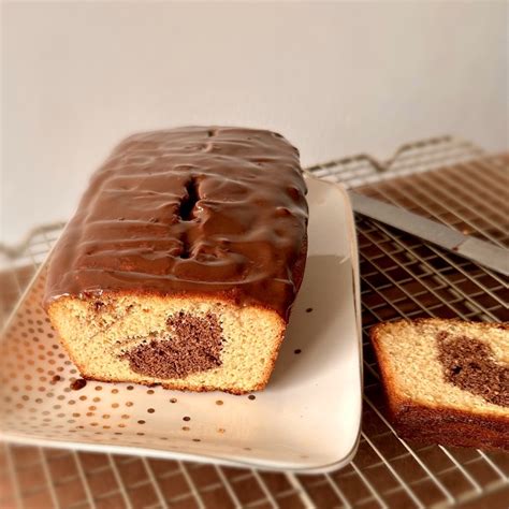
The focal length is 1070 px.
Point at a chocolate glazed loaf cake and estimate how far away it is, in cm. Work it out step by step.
Pixel: (183, 260)
Endpoints: (101, 378), (273, 133)
Size in pixels = sqrt((273 - 101)**2 + (378 - 133)**2) = 299 px
Physical size ~ 14.3 cm
Depth = focal length * physical size / size in pixels = 1070 * 14.3 / 299 = 51.2 cm
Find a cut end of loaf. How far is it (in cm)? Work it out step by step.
Pixel: (171, 342)
Endpoints: (55, 326), (276, 350)
Size in pixels = sqrt((276 - 55)**2 + (350 - 326)**2) = 222 px
Physical size ~ 10.5 cm
Depth = focal length * physical size / size in pixels = 1070 * 10.5 / 222 = 50.6 cm
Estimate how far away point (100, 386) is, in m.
0.521
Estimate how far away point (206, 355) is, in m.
0.509
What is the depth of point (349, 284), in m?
0.574
